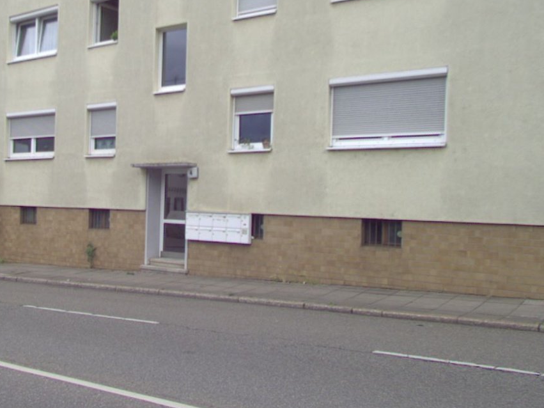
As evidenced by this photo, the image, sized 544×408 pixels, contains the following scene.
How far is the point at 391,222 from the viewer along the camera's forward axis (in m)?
13.0

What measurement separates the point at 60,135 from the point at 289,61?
7131 millimetres

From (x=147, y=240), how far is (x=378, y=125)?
6.15 meters

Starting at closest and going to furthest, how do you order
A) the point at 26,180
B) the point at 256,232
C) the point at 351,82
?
1. the point at 351,82
2. the point at 256,232
3. the point at 26,180

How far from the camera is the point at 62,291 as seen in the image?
1323cm

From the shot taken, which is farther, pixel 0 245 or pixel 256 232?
pixel 0 245

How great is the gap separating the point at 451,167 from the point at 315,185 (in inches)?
102

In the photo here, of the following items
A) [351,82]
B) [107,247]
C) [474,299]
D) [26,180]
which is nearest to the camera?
[474,299]

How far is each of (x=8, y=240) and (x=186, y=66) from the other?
7900 millimetres

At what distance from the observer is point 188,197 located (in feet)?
49.1

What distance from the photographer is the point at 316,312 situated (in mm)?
10823

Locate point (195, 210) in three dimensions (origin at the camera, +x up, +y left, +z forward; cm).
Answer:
(-16, 177, 1485)

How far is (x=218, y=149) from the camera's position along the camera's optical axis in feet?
47.9

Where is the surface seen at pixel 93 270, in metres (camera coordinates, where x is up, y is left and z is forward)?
(-1.74, 4.71, 16.44)

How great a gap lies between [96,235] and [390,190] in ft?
25.3

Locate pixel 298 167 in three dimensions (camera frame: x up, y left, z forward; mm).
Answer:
(742, -519, 13676)

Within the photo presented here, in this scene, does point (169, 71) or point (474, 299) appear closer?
point (474, 299)

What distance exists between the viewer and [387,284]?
505 inches

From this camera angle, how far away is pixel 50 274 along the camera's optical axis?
1573cm

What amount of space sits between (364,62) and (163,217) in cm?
603

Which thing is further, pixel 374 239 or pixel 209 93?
pixel 209 93

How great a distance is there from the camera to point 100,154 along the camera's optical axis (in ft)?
54.4

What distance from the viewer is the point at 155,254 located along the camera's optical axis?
51.8 ft
